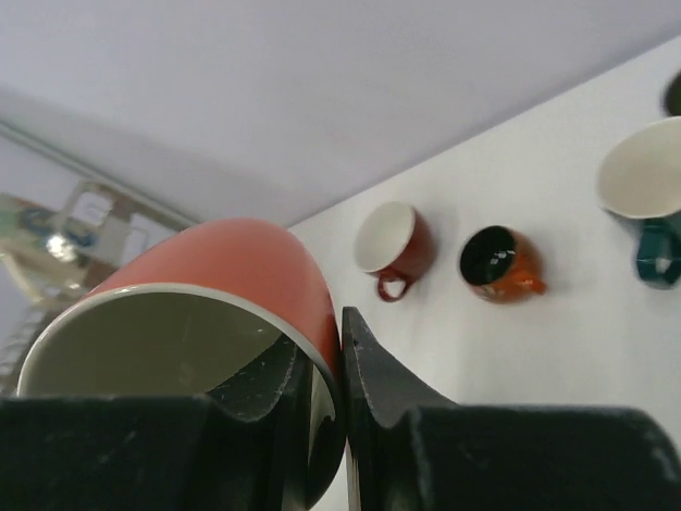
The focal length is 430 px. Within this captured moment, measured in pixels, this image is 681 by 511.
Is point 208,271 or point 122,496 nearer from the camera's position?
point 122,496

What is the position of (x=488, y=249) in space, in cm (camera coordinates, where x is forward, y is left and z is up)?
(48.4, -16.8, 0.7)

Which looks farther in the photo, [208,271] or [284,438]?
[208,271]

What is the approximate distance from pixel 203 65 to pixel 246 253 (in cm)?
61.4

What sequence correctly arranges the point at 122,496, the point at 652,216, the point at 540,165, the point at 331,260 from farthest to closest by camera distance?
the point at 331,260, the point at 540,165, the point at 652,216, the point at 122,496

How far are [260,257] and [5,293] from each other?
0.89 m

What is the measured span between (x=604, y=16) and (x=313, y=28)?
0.34m

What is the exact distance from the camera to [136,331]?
13.3 cm

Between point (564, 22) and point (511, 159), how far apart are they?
0.17m

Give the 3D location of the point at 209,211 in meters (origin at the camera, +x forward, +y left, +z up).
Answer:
(1.008, 0.310, 0.104)

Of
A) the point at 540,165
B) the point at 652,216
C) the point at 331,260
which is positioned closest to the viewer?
the point at 652,216

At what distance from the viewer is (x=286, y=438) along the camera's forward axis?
0.215 feet

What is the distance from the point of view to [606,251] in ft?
1.37

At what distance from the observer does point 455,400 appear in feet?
1.55

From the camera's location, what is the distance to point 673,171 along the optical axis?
30.3 cm

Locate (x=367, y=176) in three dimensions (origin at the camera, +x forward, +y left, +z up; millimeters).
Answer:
(790, -49, 146)

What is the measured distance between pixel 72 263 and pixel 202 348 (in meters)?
0.35

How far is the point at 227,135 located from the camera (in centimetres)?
76.3

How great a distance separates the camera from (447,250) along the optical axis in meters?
0.58

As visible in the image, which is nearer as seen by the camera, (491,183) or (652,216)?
(652,216)

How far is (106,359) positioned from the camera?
124 mm

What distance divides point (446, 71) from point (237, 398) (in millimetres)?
586

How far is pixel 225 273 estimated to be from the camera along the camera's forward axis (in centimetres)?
10.4
